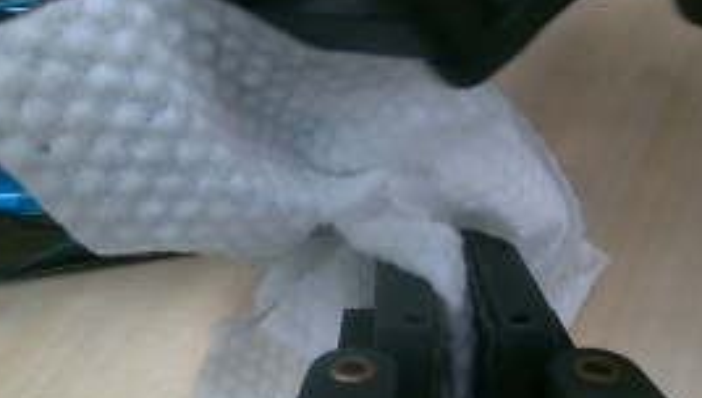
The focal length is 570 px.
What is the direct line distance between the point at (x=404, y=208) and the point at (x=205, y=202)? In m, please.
Around 0.027m.

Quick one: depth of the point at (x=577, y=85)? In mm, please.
150mm, roughly.

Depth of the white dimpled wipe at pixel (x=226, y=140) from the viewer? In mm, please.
65mm from the camera.

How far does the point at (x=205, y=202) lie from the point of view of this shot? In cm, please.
Roughly 6.9cm from the viewpoint.

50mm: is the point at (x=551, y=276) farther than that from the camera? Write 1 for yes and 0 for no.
1

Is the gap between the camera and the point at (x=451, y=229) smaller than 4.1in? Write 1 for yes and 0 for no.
1

